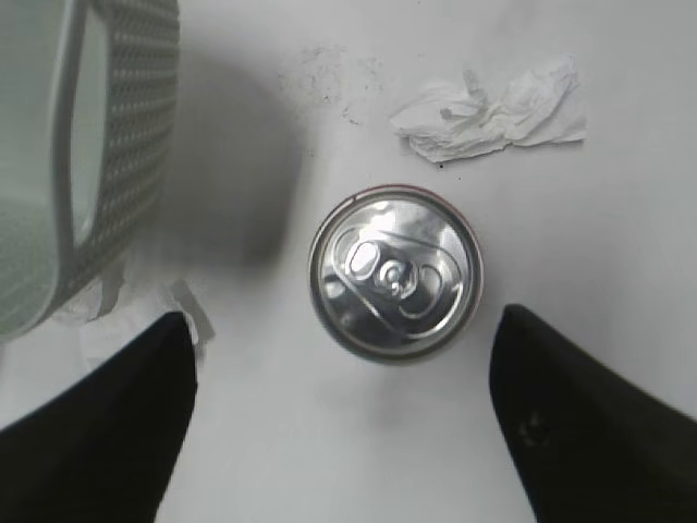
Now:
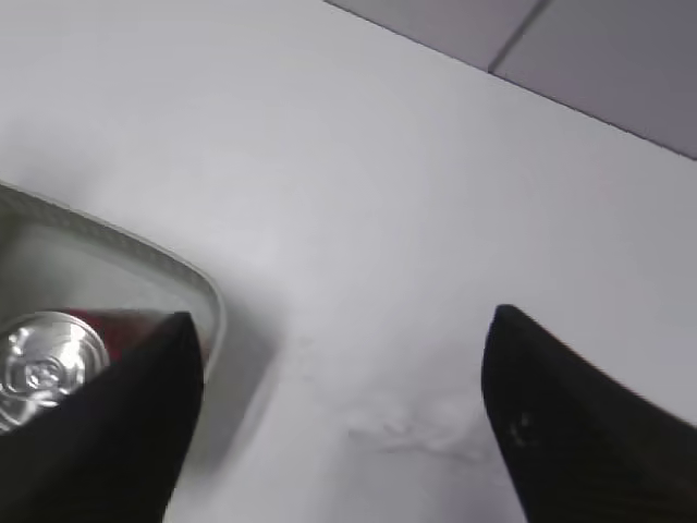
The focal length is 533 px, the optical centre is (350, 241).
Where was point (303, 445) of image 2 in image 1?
[359, 182]
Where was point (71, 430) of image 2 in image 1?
on the gripper
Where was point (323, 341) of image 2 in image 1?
[358, 44]
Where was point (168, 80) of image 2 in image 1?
out of view
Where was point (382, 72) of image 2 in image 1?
out of view
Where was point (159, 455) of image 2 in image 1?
on the gripper
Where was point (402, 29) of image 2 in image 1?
out of view
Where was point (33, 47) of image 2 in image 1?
out of view
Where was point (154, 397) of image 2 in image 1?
on the gripper
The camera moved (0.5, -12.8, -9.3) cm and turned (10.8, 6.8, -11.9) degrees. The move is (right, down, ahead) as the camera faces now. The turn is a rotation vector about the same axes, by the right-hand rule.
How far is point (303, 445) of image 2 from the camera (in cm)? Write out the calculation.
Match in image 1: (359, 182)
Lens distortion: small
Without the rotation = (359, 182) rotated by (-10.8, -6.8, 11.9) degrees = (297, 279)
Shift in y = 279 − 445 = -166 px
Pixels from centre = 279 − 241 = 38 px
Depth = (focal length × move down − pixels from centre × move ahead) / shift = (533 × (-12.8) − 38 × (-9.3)) / (-166) = (-6822.4 − (-353.4)) / (-166) = -6469 / (-166) = 39.0 cm
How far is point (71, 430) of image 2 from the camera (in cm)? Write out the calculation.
Match in image 1: it moves with the camera, so can't triangulate
Depth by eye ≈ 7.4 cm
